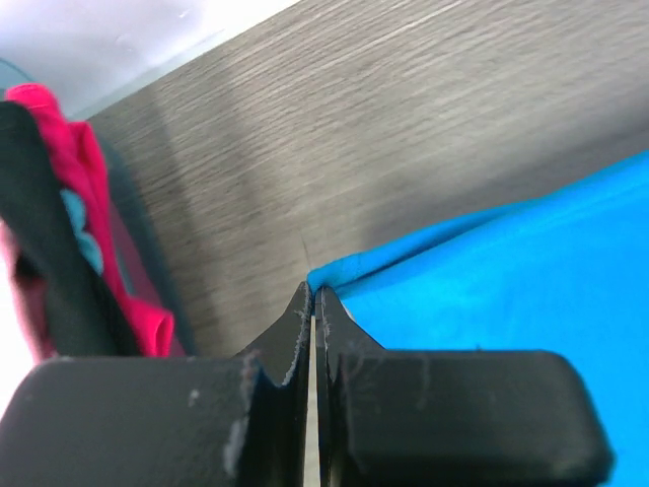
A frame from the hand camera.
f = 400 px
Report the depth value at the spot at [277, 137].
Somewhere near 23.9 cm.

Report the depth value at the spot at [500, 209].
Somewhere near 18.9 cm.

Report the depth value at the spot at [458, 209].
Somewhere near 21.4 cm.

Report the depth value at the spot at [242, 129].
Somewhere near 24.5 cm.

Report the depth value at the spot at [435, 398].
Somewhere near 3.2 cm.

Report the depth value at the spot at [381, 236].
Somewhere near 22.7 cm.

